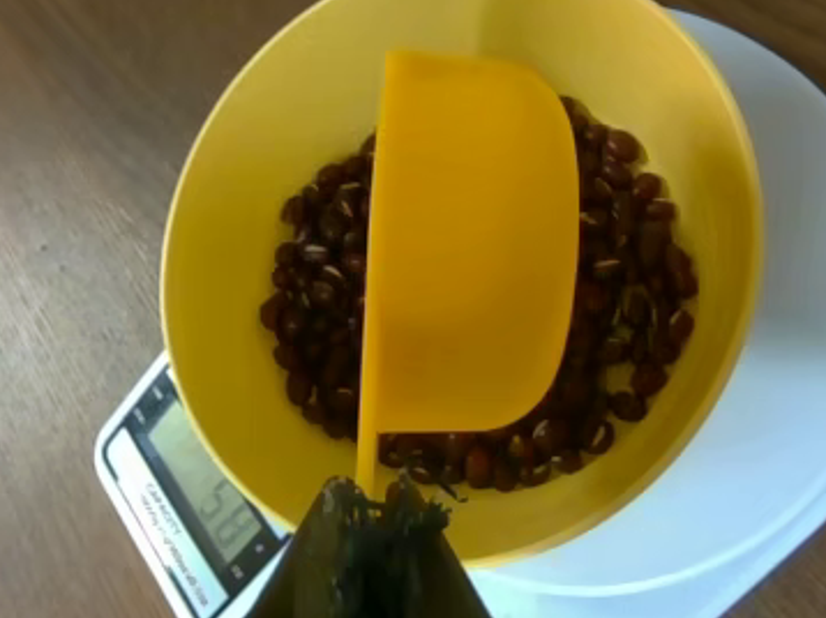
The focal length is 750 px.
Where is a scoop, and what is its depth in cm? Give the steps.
Position in the image: (474, 194)
Endpoints: (462, 430), (483, 59)
Span in pixels = sqrt((483 - 462)**2 + (430 - 59)**2) = 372 px
True span ~ 5.6 cm
Depth = focal length * true span / span in pixels = 750 * 5.6 / 372 = 11.3 cm
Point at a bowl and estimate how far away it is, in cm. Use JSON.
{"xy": [531, 10], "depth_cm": 15.8}
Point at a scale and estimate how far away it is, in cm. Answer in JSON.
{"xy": [619, 593], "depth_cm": 15.8}
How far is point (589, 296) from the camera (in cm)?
15.9
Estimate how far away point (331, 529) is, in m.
0.077
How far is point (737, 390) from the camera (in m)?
0.153
